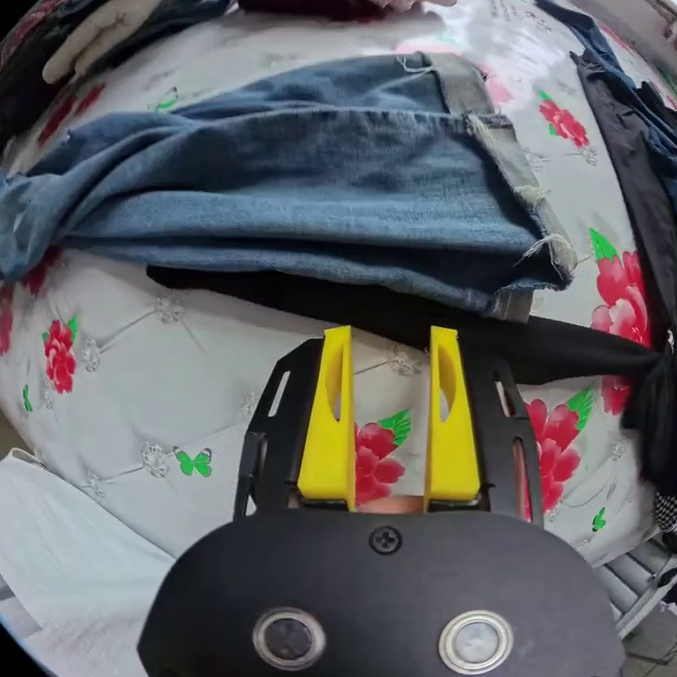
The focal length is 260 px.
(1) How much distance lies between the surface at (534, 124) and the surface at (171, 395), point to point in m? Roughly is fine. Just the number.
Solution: 0.55
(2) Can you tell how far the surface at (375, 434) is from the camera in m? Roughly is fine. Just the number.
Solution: 0.23
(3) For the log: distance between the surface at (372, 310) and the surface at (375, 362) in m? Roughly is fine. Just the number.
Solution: 0.05
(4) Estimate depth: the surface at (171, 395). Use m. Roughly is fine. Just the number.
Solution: 0.22
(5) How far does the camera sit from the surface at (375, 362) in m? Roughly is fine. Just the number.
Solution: 0.23
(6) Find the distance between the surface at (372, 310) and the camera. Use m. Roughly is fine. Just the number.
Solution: 0.22
